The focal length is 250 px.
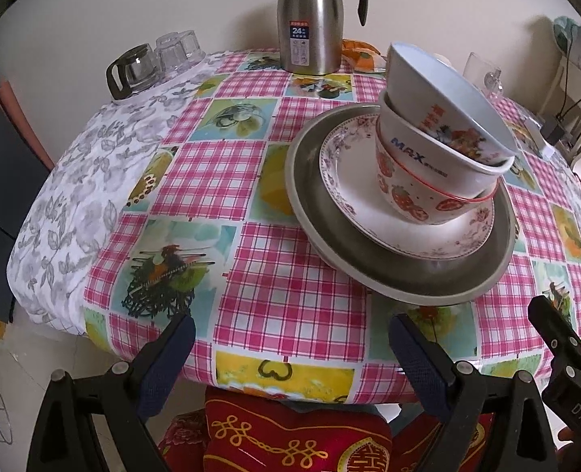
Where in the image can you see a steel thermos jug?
[312, 22]

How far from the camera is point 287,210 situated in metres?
0.25

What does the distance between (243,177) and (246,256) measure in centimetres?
10.1

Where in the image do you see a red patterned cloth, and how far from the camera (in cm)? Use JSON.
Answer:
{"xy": [291, 442], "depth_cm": 15.1}

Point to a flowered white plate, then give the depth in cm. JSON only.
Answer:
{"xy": [356, 200], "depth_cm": 21.3}

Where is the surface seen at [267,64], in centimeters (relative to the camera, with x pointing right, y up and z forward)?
(-4.9, 37.8, 44.9)

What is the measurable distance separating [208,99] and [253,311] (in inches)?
14.53

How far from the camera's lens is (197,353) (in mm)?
179

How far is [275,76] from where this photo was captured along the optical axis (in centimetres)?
40.7

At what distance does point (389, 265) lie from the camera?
0.17 meters

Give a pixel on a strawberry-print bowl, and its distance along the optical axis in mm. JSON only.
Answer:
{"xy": [413, 188], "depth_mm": 156}

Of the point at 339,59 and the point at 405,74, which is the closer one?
the point at 405,74

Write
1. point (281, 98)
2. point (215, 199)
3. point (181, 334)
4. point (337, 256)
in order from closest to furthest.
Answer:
point (181, 334)
point (337, 256)
point (215, 199)
point (281, 98)

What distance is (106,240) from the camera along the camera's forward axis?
0.24m

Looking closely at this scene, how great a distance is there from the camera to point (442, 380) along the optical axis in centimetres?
5.9

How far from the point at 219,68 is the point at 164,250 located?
1.485ft

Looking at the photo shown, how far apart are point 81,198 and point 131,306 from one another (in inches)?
9.43

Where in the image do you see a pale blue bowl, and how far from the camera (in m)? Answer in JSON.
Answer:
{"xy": [449, 99], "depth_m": 0.091}

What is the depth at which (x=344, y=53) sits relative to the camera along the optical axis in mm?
416

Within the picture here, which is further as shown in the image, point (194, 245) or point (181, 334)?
point (194, 245)

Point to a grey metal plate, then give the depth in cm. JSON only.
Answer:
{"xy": [433, 277], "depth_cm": 16.2}

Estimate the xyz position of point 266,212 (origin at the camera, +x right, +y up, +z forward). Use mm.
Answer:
(-25, 23, 251)

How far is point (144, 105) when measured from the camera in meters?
0.40
